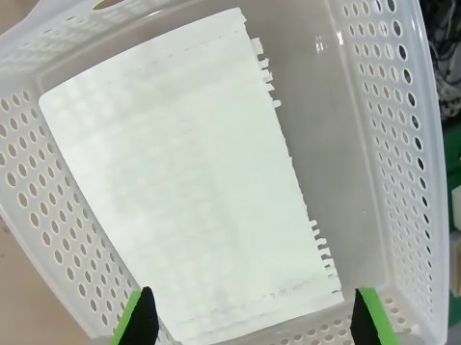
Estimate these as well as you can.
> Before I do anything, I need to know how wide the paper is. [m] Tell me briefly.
About 0.134 meters.
